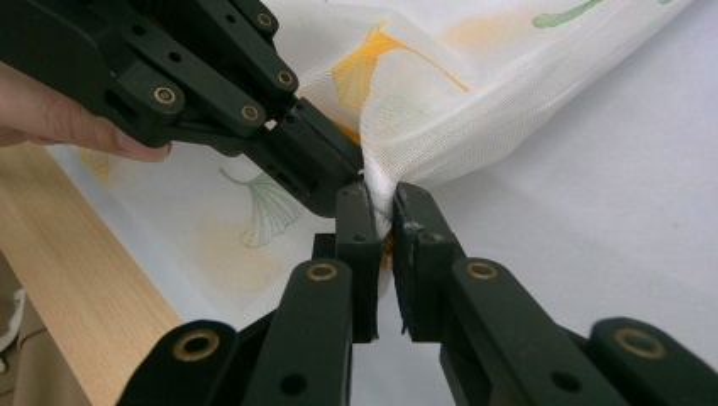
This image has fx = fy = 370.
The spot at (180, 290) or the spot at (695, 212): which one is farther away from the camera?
the spot at (180, 290)
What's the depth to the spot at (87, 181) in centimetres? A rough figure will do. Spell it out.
twenty-three centimetres
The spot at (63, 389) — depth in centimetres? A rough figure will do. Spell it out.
twenty centimetres
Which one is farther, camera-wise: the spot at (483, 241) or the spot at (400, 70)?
the spot at (483, 241)
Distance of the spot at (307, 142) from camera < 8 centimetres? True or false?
false
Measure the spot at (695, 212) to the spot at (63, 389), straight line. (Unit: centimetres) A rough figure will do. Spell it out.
thirty-one centimetres
